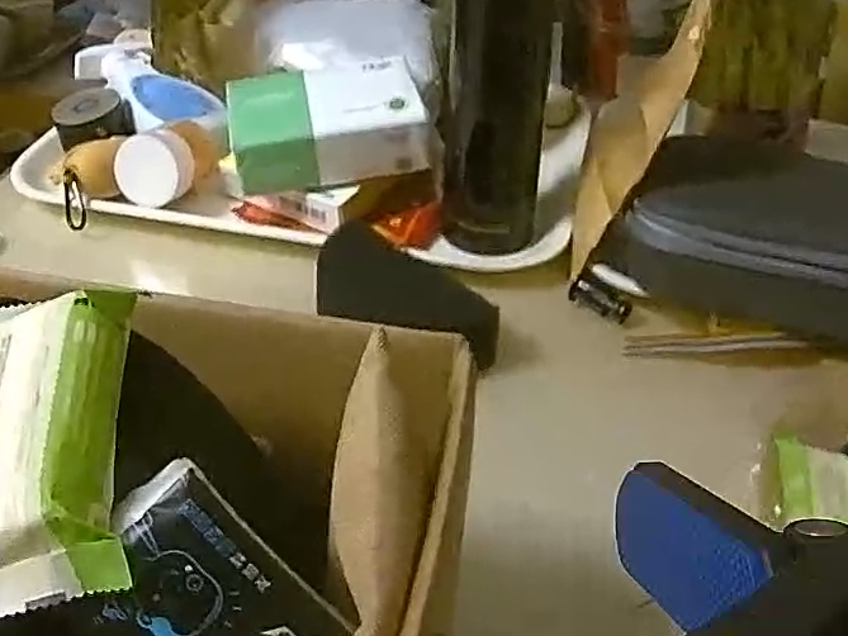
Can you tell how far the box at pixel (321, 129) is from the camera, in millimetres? Approx. 629 millimetres.
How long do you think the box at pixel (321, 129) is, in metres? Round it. Approx. 0.13 metres.
